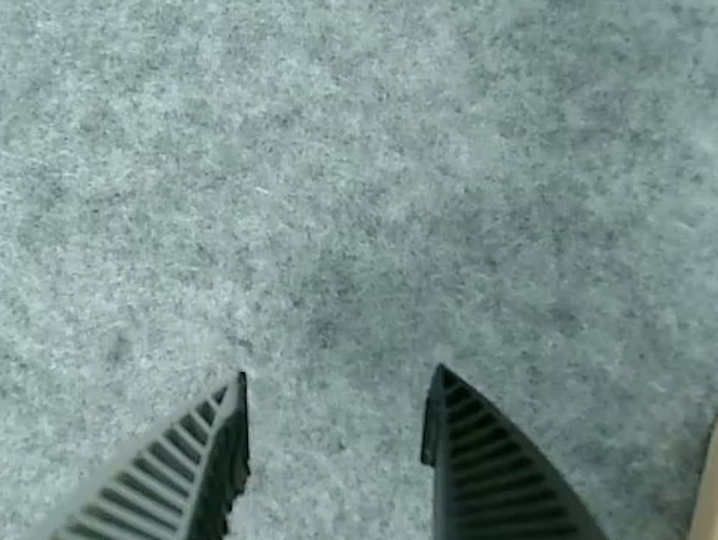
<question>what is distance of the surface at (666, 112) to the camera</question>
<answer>I'd say 15.9 cm.</answer>
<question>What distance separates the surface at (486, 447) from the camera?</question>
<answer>It's 10.1 cm away.</answer>
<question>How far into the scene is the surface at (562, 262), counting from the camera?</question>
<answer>15.6 cm.</answer>
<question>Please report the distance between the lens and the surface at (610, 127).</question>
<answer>15.8 cm from the camera.</answer>
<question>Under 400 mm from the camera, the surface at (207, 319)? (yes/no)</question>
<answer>yes</answer>
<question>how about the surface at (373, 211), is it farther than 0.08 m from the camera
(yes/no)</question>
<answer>yes</answer>
